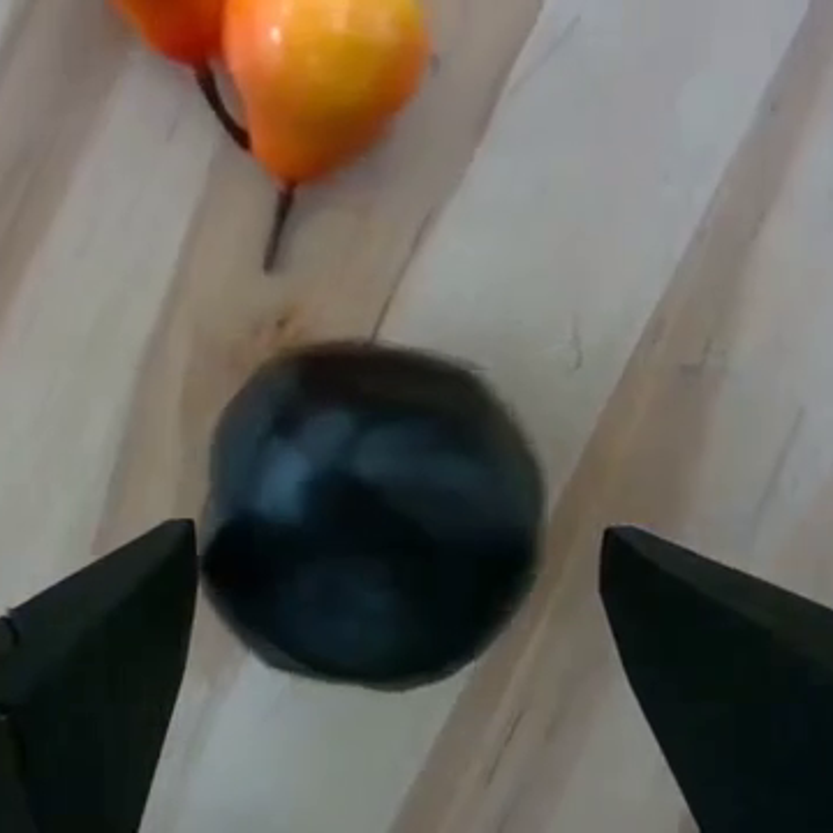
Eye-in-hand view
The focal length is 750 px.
**Question:** how much do i slide the jaws over and up or down so they're lined up on the orange fruit near (325, 75)
1) left by 0.01 m / up by 0.07 m 2) left by 0.01 m / down by 0.07 m
**Answer:** 1

**Question:** Give the distance from the end effector fingertips to the dark ball near (373, 514). Roughly is fine.
**Answer:** 0.02 m

